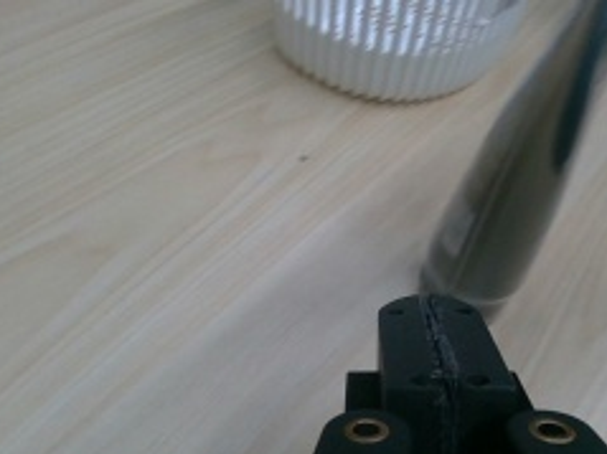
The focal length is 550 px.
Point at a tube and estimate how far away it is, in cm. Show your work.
Pixel: (511, 191)
Endpoints: (494, 127), (572, 166)
Apparent size = sqrt((572 - 494)**2 + (166 - 127)**2) = 87 px
Actual size ~ 2.5 cm
Distance from the camera = focal length * actual size / apparent size = 550 * 2.5 / 87 = 15.8 cm
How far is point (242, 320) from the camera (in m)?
0.207
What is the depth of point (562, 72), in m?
0.138
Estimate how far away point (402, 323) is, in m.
0.115
